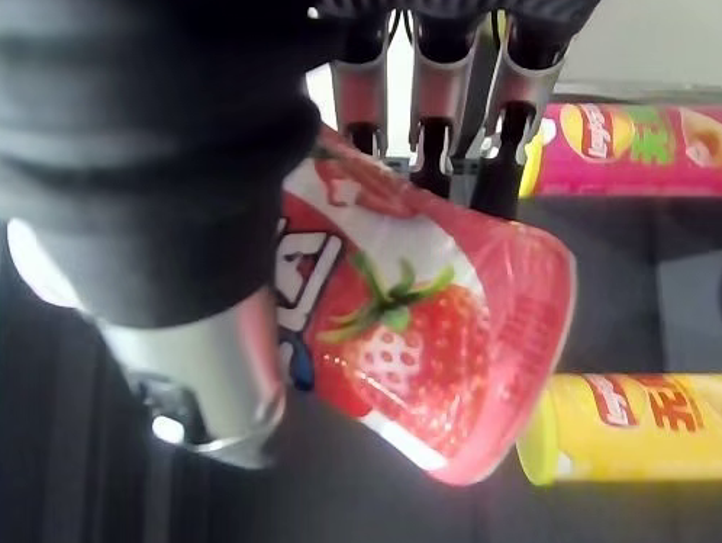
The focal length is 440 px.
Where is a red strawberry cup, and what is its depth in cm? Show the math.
Position in the image: (424, 307)
Endpoints: (353, 417), (451, 205)
Apparent size = sqrt((451 - 353)^2 + (417 - 205)^2) = 234 px
True size: about 5.0 cm
Distance from the camera = focal length * true size / apparent size = 440 * 5.0 / 234 = 9.4 cm
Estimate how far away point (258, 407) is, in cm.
7.7
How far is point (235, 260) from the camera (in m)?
0.061
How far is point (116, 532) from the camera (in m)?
0.260
